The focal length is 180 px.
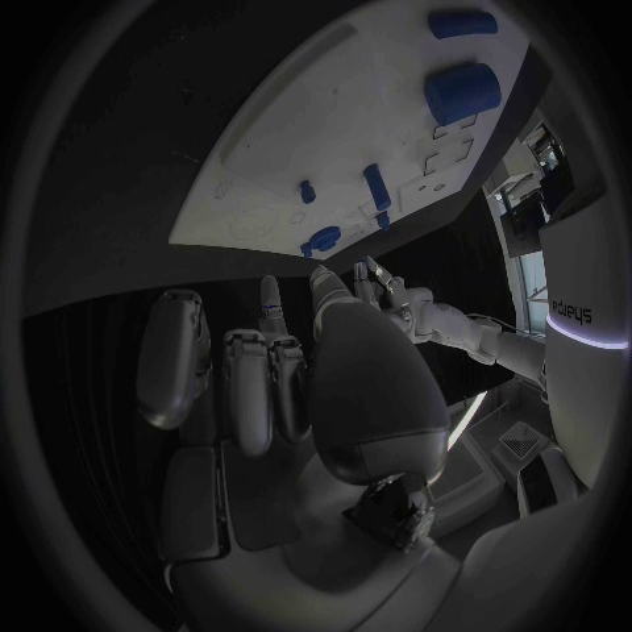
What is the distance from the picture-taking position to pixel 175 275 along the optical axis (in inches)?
8.65

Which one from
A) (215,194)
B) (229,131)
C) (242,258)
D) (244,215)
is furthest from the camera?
(242,258)

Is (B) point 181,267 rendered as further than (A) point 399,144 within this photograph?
Yes

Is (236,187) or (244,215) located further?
(244,215)

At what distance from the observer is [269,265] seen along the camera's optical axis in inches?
14.11

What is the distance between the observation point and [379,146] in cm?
13.0

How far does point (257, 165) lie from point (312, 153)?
1.72 inches

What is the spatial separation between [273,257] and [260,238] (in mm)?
90

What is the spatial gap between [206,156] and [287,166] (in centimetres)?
6.4

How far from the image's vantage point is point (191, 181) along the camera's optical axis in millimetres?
110

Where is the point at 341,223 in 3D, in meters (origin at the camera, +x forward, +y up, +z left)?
(0.294, 0.129, -0.053)

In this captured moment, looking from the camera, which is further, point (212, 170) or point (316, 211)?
point (316, 211)

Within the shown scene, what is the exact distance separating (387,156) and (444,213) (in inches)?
17.80

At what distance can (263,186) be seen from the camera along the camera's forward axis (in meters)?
0.132

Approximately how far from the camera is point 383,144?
5.01 inches

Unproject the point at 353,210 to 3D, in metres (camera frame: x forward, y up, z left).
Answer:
(0.260, 0.134, -0.067)

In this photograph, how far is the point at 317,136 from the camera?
103 millimetres

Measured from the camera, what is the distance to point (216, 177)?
0.114m

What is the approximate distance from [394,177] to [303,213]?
133 mm

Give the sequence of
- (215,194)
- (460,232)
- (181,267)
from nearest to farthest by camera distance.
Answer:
(215,194) → (181,267) → (460,232)

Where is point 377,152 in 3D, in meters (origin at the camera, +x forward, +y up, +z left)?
(0.135, 0.124, -0.063)

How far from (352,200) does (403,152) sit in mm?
91

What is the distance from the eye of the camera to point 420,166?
166 mm
